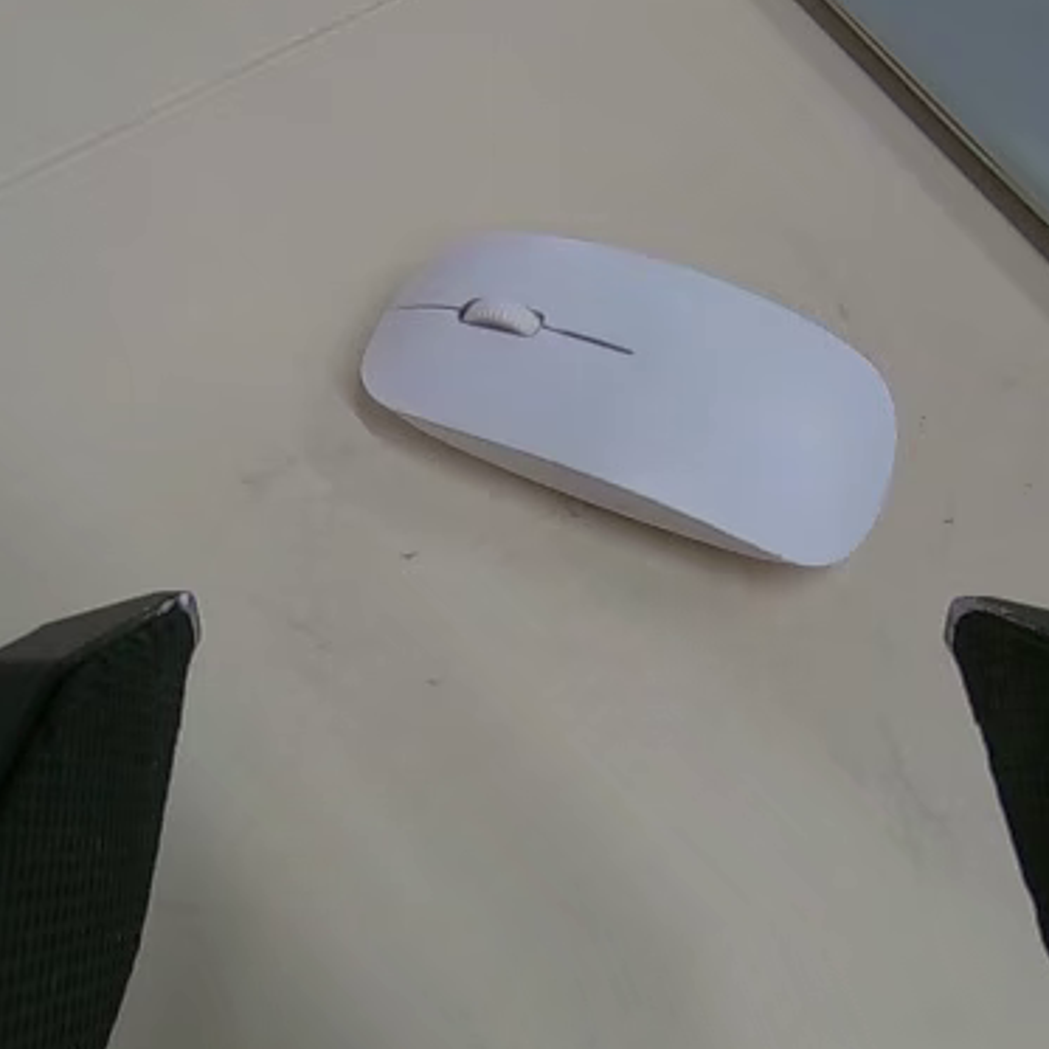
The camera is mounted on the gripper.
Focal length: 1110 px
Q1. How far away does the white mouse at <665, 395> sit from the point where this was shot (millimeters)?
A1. 218 mm.

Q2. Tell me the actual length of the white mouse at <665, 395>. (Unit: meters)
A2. 0.107 m.

